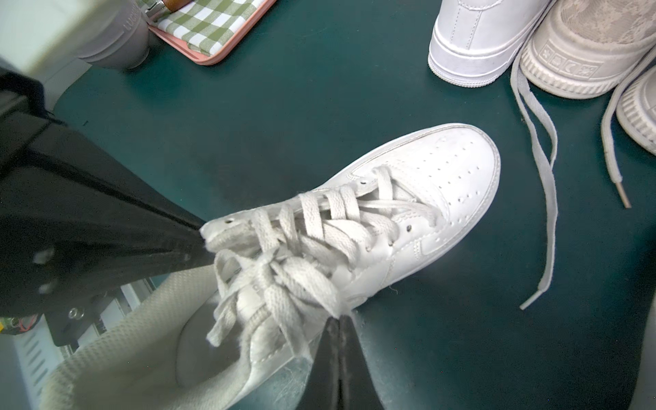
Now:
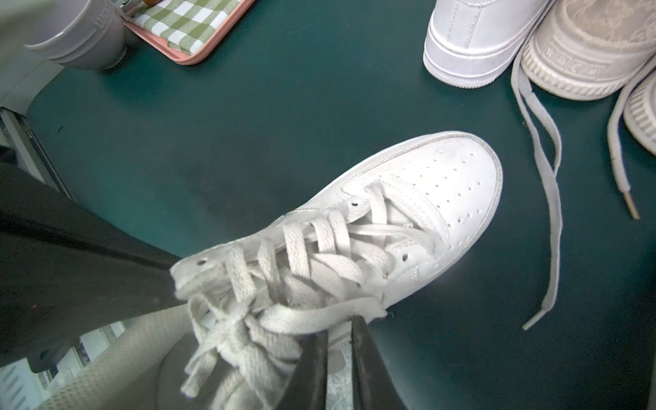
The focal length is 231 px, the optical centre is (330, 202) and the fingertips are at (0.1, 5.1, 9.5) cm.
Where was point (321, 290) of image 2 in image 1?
[334, 249]
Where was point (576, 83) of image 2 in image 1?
[571, 82]
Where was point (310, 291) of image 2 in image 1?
[324, 249]
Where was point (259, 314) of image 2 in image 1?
[282, 261]
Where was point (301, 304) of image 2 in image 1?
[317, 258]
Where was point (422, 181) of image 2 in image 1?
[425, 165]
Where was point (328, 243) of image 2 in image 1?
[339, 213]
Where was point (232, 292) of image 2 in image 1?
[257, 247]
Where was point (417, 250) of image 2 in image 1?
[420, 222]
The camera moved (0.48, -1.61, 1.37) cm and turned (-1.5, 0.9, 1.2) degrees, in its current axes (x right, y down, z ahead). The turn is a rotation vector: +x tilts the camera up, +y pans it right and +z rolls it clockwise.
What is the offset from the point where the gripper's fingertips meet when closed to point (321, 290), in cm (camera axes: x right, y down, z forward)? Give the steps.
Match in image 1: (334, 249)
Lens distortion: small
Without the rotation = (334, 249) rotated by (1.5, -0.9, -1.2) degrees = (331, 243)
Disparity in y = 243 - 290 = -47 px
Pixels from centre = 243 - 202 = 41 px
Depth = (focal length × move down - pixels from centre × move ahead) / disparity = (231 × (-1.61) - 41 × 1.37) / (-47) = (-371.91 - 56.17) / (-47) = -428.08 / (-47) = 9.1 cm
Right of the camera ≈ -0.4 cm
Down from the camera ≈ 3.2 cm
From the fingertips = (right, down, depth) - fingertips = (-0.4, 3.2, 9.1) - (0.1, 5.1, 9.5) = (-0.5, -1.9, -0.4) cm
Between the fingers? no
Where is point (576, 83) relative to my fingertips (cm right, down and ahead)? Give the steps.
Match in image 1: (571, 82)
Lens distortion: small
Without the rotation = (571, 82) rotated by (1.5, -0.9, -1.2) degrees = (564, 71)
Disparity in x = 564 - 576 = -12 px
Pixels from centre = 564 - 330 = 234 px
Depth = (focal length × move right - pixels from centre × move ahead) / disparity = (231 × 0.48 - 234 × 1.37) / (-12) = (110.88 - 320.58) / (-12) = -209.7 / (-12) = 17.5 cm
Right of the camera ≈ 18.8 cm
Down from the camera ≈ -8.5 cm
From the fingertips = (right, down, depth) - fingertips = (18.8, -8.5, 17.5) - (0.1, 5.1, 9.5) = (18.7, -13.6, 8.0) cm
Between the fingers? no
